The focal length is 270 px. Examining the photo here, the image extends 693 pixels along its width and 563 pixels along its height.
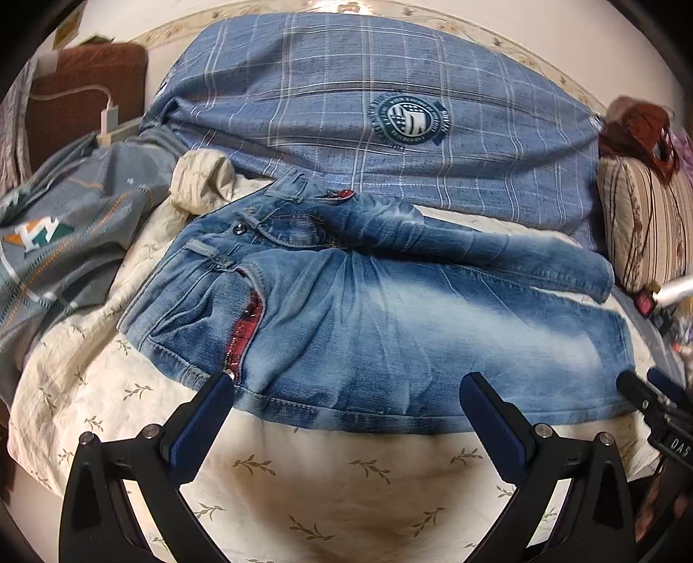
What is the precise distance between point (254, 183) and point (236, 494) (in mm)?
432

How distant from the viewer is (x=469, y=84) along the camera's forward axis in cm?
37.0

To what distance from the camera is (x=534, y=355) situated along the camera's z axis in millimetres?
205

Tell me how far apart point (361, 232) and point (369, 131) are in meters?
0.26

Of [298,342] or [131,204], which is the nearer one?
[298,342]

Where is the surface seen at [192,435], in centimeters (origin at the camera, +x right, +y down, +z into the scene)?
(-5.0, 4.5, 6.8)

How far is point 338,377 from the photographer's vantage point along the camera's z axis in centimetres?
17.5

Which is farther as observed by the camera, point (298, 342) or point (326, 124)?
point (326, 124)

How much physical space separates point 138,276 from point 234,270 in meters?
0.12

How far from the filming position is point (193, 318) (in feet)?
0.57

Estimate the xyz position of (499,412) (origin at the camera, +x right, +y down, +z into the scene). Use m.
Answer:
(0.053, 0.040, 0.074)

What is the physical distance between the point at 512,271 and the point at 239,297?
0.989 ft

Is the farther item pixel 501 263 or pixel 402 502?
pixel 501 263

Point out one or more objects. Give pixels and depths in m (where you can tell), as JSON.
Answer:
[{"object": "cream leaf-print sheet", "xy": [329, 490], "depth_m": 0.125}, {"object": "grey blanket", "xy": [65, 243]}]

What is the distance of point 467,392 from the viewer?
99 mm

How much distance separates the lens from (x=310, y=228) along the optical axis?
267 mm

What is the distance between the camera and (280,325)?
0.588ft

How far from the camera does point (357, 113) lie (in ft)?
1.27
